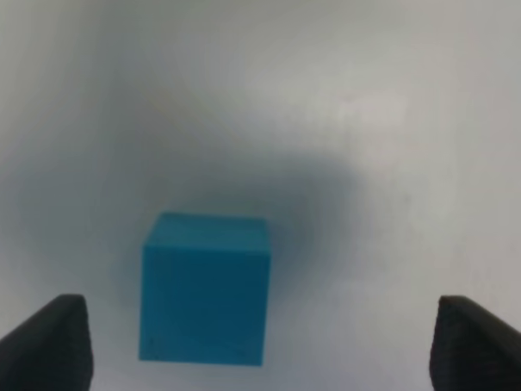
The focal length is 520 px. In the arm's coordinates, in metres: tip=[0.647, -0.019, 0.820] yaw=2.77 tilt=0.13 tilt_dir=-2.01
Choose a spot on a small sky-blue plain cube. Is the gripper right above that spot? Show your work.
Small sky-blue plain cube: pixel (206, 263)
Where the gripper would land: (258, 238)
Offset right in the picture ≈ -0.016 m
Offset up in the picture ≈ -0.005 m
Picture right, in the arm's axes = (cos(yaw), sin(yaw)) = (cos(2.77), sin(2.77)) = (-0.932, 0.363)
Picture up, in the arm's axes = (-sin(yaw), cos(yaw)) = (-0.363, -0.932)
Move = offset right * picture right + offset up * picture up = -0.016 * (-0.932, 0.363) + (-0.005) * (-0.363, -0.932) = (0.017, -0.001) m
Goal = tip + move = (0.647, -0.019) + (0.017, -0.001) = (0.664, -0.020) m
Distance to move = sqrt(0.017^2 + (-0.001)^2) = 0.017 m
Lined up (within 0.02 m)? 0.017 < 0.02, so yes
